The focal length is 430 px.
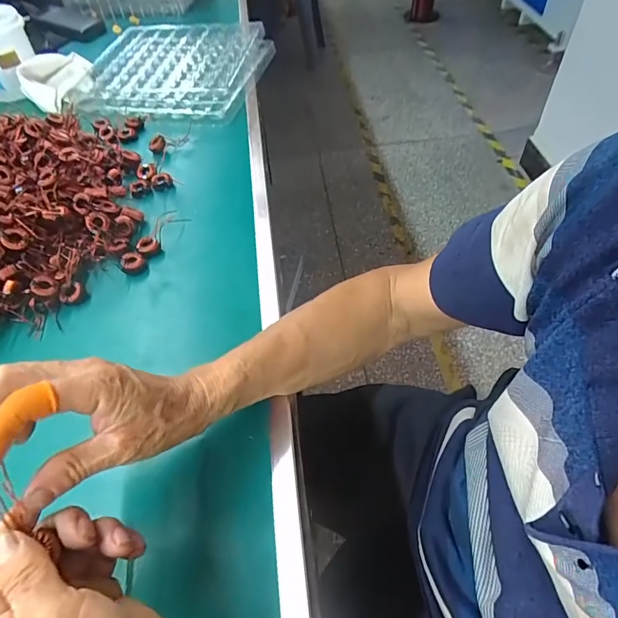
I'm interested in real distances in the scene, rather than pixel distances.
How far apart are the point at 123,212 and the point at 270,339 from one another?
294 mm

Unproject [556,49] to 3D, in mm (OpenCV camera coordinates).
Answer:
(1297, -1360, 2279)

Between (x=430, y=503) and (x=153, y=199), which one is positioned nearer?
(x=430, y=503)

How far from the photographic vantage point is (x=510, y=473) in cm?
28.5

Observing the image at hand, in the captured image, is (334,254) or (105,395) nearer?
(105,395)

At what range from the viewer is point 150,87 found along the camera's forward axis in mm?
717

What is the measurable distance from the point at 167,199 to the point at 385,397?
1.263 feet

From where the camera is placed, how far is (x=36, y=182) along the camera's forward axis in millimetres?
514

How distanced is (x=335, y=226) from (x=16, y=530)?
1.432 metres

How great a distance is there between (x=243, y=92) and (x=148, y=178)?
0.857 feet

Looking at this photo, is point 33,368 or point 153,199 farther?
point 153,199

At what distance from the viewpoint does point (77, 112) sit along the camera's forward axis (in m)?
0.685

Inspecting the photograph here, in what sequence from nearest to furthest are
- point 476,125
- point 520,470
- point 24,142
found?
point 520,470
point 24,142
point 476,125

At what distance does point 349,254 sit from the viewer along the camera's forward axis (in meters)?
1.452

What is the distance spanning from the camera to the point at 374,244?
4.817ft

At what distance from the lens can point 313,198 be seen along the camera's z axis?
155.5 cm

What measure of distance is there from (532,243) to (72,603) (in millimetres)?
307

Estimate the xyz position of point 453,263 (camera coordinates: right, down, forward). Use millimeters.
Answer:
(108, -34, 326)

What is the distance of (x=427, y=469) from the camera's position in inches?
17.67

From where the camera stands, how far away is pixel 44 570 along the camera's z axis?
21.8cm

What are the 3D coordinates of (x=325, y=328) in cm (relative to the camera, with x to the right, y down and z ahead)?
(1.4, 1.7, 37.4)

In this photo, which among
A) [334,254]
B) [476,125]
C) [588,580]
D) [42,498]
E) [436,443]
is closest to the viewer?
[588,580]

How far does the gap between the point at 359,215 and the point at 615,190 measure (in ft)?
4.627
